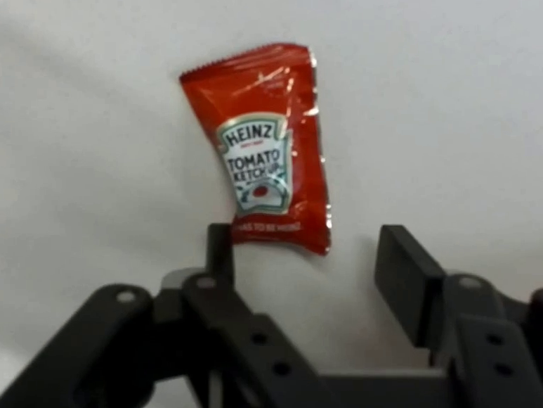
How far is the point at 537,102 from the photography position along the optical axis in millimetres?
180

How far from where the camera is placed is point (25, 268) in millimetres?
180

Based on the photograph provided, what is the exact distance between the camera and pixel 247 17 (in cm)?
15.5

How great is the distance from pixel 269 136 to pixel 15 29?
8.3 cm

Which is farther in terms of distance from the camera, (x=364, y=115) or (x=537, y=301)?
(x=364, y=115)

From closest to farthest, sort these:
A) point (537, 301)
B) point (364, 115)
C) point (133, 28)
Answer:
1. point (537, 301)
2. point (133, 28)
3. point (364, 115)

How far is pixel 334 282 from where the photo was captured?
7.88 inches

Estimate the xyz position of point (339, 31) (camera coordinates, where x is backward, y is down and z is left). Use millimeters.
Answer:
(-161, -53, -20)

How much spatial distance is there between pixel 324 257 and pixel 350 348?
4.6cm

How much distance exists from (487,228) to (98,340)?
150 mm

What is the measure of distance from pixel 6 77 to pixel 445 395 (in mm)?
145

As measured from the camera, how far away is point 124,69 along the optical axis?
156mm

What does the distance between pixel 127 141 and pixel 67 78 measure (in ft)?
0.088

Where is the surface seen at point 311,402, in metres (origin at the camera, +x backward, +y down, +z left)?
(-0.078, 0.030, -0.006)

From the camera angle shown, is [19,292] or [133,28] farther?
[19,292]

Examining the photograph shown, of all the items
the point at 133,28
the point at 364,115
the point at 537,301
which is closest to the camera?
the point at 537,301

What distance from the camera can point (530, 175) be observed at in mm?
191

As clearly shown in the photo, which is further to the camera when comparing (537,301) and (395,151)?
(395,151)

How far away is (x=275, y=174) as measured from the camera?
166 mm

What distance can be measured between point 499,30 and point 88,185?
0.139 meters

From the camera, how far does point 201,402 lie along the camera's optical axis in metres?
0.117

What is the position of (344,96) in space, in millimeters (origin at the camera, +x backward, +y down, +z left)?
(-170, -35, -23)

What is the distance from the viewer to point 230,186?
0.177 meters
